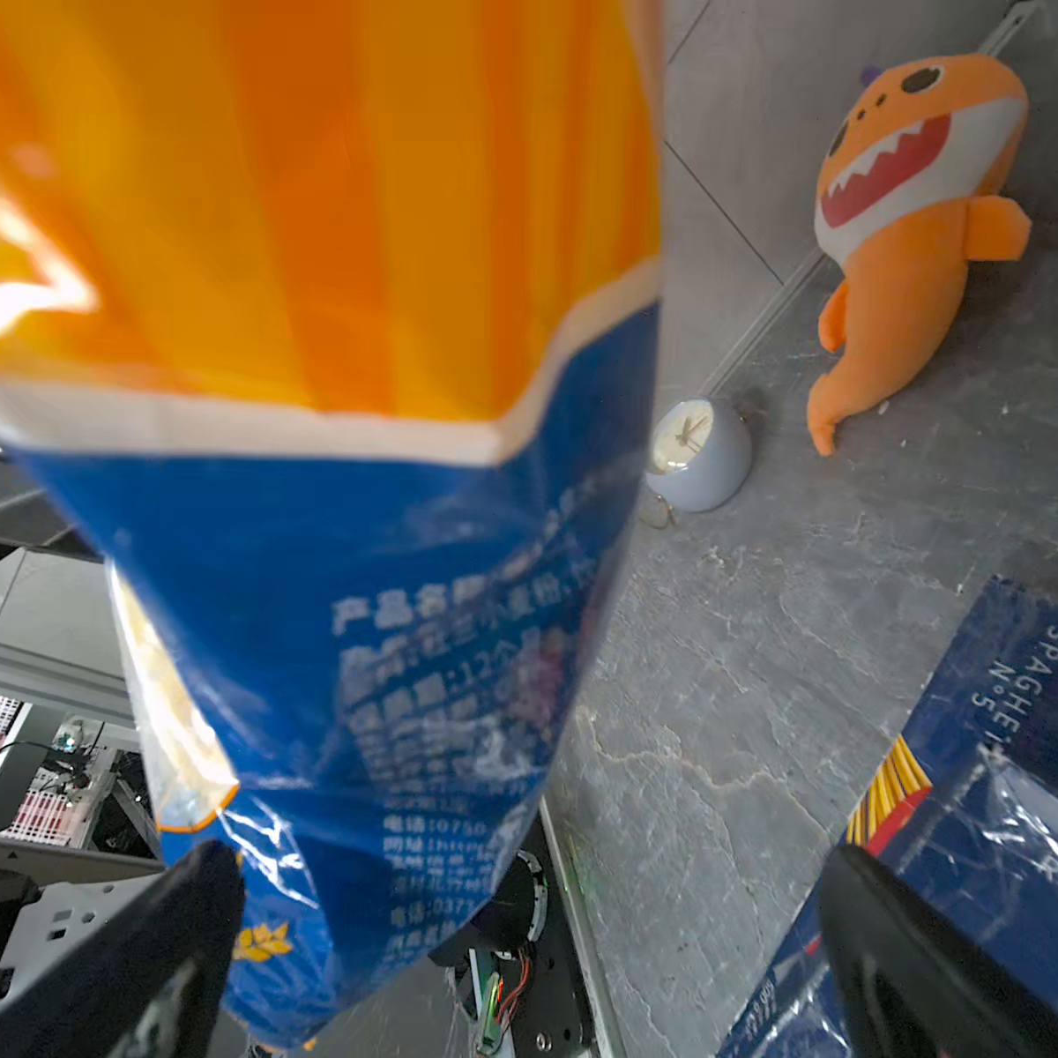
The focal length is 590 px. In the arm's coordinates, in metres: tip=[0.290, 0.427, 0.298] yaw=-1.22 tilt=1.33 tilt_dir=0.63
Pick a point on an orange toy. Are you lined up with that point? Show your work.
Orange toy: pixel (912, 211)
Going straight down, the gripper lands at: (1048, 1001)
Offset right in the picture: about 0.130 m (measured in the arm's xy plane; from this camera angle, the point appears left of the landing spot)
Offset up in the picture: about 0.343 m
Picture right, in the arm's axes = (cos(yaw), sin(yaw)) = (cos(-1.22), sin(-1.22)) = (0.344, -0.939)
Picture up, in the arm's axes = (-sin(yaw), cos(yaw)) = (0.939, 0.344)
Move = offset right * picture right + offset up * picture up = 0.130 * (0.344, -0.939) + 0.343 * (0.939, 0.344) = (0.367, -0.004) m
New position = tip + move = (0.290, 0.427) + (0.367, -0.004) = (0.657, 0.423) m
Length of the move = sqrt(0.367^2 + (-0.004)^2) = 0.367 m
Lined up (within 0.02 m)? 0.367 >= 0.02, so no
